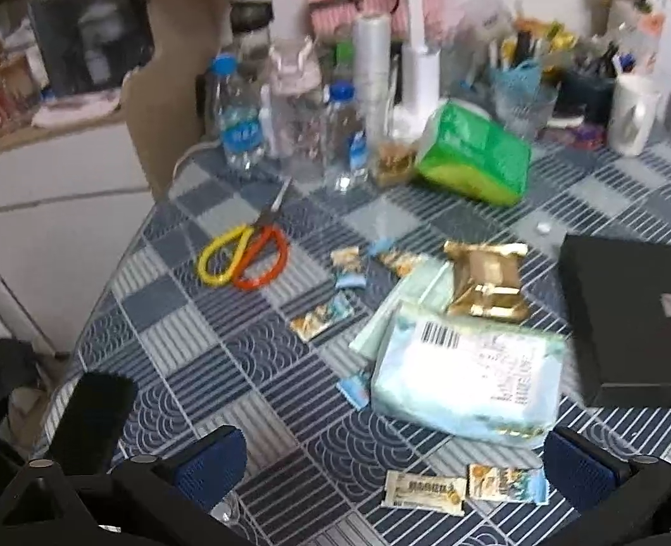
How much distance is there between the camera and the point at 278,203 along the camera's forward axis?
628mm

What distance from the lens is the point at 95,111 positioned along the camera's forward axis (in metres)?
0.729

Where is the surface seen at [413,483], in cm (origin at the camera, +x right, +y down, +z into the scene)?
(5.9, 16.6, 34.7)

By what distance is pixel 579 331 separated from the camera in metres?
0.417

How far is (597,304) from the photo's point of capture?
412mm

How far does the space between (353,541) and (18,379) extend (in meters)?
0.455

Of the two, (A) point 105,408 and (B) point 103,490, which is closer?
(B) point 103,490

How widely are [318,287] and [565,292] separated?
27.1cm

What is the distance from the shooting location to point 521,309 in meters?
0.445

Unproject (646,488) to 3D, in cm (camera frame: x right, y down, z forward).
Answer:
(5.6, 3.8, 6.6)

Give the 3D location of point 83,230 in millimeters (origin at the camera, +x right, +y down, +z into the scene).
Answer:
(-540, -101, 913)

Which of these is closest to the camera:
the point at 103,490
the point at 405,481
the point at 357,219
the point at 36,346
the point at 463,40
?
the point at 103,490

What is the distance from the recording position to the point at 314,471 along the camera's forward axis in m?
0.375

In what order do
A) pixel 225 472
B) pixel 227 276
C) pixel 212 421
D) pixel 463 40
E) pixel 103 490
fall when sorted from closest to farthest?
pixel 103 490
pixel 225 472
pixel 212 421
pixel 227 276
pixel 463 40

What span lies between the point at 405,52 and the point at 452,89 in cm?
19.4

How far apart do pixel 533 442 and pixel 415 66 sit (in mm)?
577

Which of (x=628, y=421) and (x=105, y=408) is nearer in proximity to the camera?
(x=628, y=421)

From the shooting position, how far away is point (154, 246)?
2.006ft

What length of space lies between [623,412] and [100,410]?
511 millimetres

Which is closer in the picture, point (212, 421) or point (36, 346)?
point (212, 421)

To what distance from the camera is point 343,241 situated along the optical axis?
0.572 metres

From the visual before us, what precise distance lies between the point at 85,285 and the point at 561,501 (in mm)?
1093

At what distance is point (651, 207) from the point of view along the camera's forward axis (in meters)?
0.569
